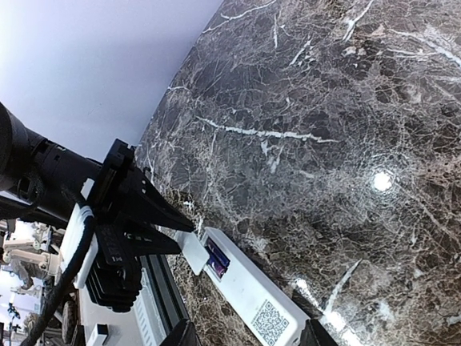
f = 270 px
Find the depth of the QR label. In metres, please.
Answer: 0.18 m
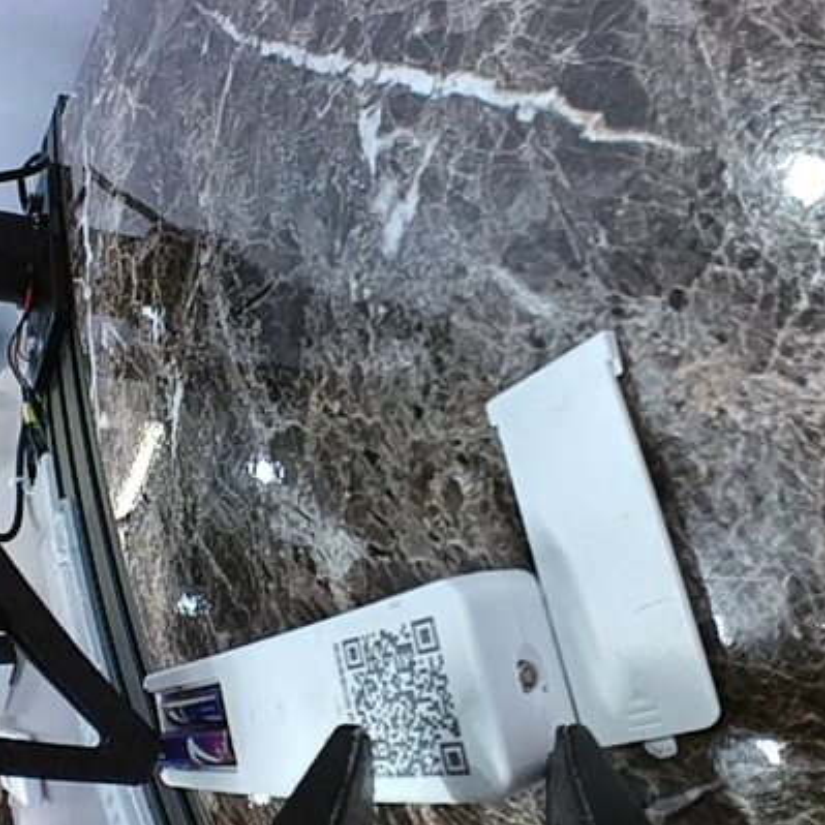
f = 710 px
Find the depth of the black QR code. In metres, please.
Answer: 0.11 m
